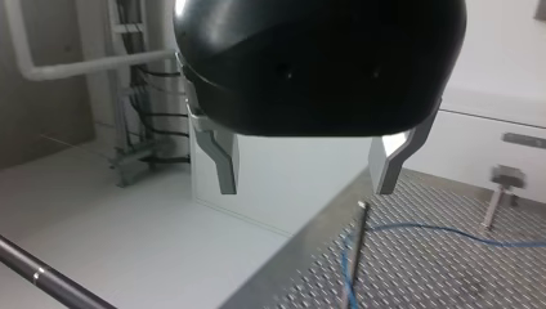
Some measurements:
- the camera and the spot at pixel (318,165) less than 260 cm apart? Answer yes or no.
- yes
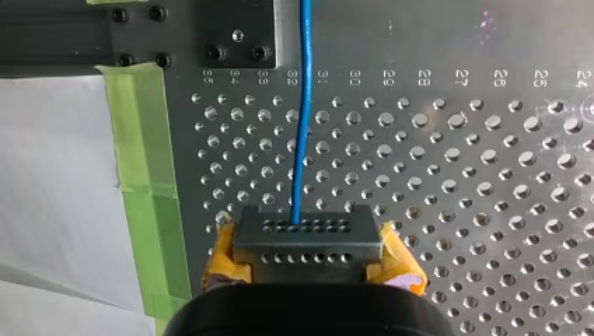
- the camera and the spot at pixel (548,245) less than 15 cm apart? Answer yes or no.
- no
